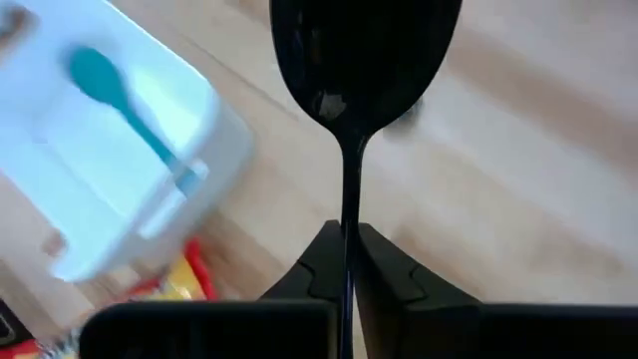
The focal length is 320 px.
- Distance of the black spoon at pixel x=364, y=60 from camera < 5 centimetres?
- no
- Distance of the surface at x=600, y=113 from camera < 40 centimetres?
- yes
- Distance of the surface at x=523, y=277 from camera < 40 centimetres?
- yes
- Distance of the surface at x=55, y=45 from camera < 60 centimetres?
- yes
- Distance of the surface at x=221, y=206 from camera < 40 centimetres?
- yes
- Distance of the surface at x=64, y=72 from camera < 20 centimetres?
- no
